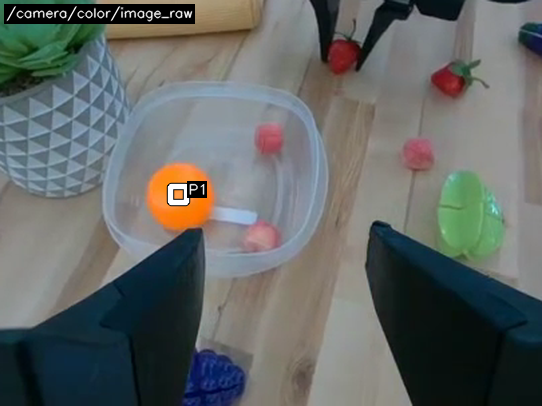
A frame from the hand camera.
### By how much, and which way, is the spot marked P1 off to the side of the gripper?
5.9 centimeters to the left, roughly.

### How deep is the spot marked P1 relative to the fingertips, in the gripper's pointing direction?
The spot marked P1 is 20.7 centimeters ahead.

